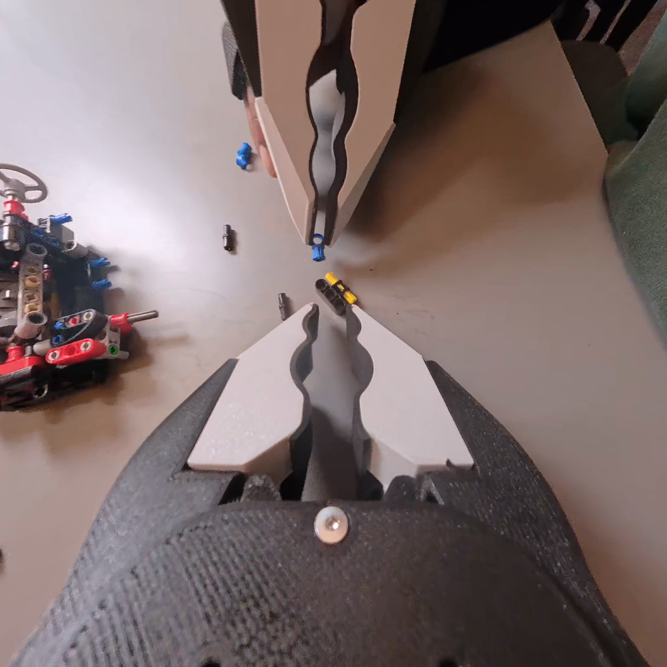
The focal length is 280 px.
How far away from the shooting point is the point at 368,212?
7.06 inches

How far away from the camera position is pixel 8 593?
5.28 inches

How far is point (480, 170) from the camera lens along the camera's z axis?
0.182 metres

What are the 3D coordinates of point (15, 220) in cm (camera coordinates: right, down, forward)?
(-15.4, -5.5, 13.5)

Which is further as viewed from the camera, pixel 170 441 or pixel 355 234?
pixel 355 234

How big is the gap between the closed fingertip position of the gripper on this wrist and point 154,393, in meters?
0.111

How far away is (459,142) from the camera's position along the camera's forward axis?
18.9 cm

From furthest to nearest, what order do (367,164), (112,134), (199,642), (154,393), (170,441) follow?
(112,134), (154,393), (367,164), (170,441), (199,642)

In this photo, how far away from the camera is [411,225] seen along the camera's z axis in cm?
17.5

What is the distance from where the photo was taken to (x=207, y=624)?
4.0 cm

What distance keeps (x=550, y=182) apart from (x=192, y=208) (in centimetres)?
23.2

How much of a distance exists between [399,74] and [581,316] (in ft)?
0.501

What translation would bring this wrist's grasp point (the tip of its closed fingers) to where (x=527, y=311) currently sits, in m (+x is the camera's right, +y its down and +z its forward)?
(0.109, 0.002, 0.004)

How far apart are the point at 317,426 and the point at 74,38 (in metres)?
0.382

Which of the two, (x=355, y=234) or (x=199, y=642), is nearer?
(x=199, y=642)

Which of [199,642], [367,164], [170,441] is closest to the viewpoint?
[199,642]

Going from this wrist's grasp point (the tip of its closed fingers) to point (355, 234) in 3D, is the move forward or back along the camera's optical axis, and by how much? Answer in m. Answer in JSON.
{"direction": "forward", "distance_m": 0.023}

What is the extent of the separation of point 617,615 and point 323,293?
196 mm

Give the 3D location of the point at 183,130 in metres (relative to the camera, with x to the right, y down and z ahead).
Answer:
(-0.111, -0.150, 0.206)

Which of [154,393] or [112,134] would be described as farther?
[112,134]

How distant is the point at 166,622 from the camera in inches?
1.56

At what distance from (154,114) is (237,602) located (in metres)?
0.293

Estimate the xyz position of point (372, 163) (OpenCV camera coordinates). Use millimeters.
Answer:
(19, -83, 137)

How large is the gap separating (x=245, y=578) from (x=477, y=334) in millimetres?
150

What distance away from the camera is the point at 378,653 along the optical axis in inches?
1.47

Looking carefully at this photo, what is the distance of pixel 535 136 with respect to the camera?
0.186 m

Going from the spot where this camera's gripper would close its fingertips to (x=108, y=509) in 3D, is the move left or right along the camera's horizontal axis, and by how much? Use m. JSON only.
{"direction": "left", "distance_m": 0.044}
